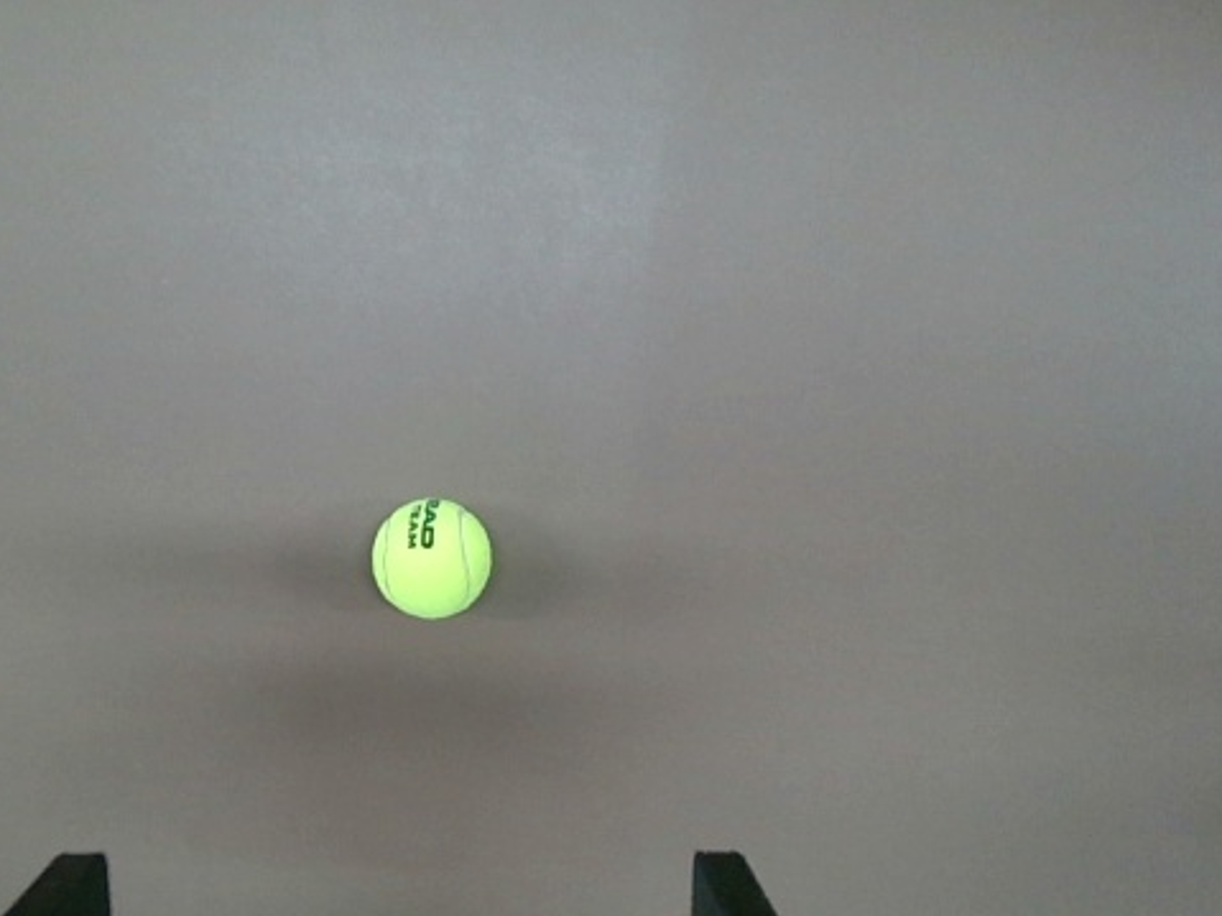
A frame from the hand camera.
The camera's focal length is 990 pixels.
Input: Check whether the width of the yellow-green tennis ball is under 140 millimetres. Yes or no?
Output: yes
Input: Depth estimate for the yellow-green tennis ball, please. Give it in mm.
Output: 512
